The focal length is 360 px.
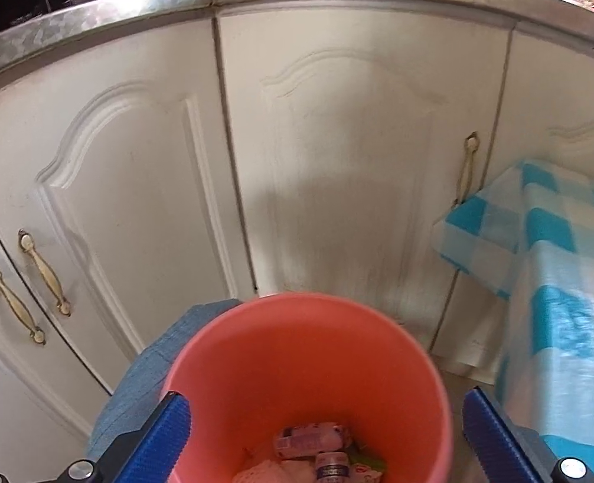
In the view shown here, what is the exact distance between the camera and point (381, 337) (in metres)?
0.29

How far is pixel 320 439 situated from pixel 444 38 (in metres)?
0.51

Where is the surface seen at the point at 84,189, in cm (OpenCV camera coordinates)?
(-26.0, -7.1, 38.8)

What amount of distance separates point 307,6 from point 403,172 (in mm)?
278

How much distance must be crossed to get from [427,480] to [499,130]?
41.3cm

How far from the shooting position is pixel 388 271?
63.1cm

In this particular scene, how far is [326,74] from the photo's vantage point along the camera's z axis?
474 millimetres

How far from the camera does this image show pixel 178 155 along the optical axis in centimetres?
52.4

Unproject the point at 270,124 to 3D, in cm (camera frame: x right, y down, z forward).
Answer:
(-4.5, -19.1, 56.7)

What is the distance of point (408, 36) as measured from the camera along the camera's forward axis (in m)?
0.39

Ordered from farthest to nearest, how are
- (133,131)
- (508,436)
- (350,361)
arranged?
1. (133,131)
2. (350,361)
3. (508,436)

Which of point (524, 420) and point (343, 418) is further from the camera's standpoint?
point (343, 418)

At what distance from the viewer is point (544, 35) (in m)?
0.30

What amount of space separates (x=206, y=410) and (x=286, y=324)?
0.352 feet

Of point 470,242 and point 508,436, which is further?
point 470,242

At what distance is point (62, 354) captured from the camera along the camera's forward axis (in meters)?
0.39

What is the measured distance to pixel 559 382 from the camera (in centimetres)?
14.4
